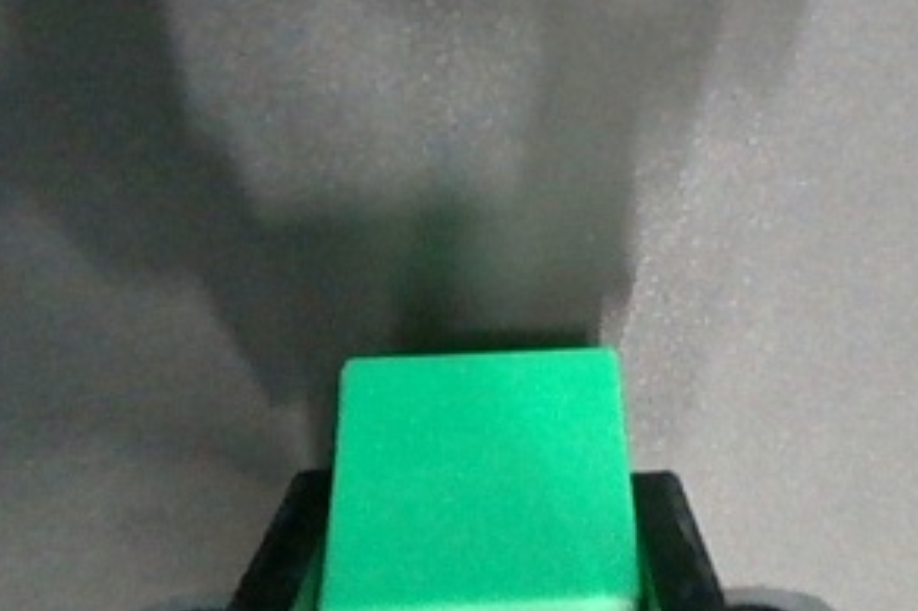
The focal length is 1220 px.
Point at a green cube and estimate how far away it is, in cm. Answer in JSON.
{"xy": [480, 559], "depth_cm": 13.1}
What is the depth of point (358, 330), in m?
0.160
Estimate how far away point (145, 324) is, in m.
0.156
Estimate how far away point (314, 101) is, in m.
0.138
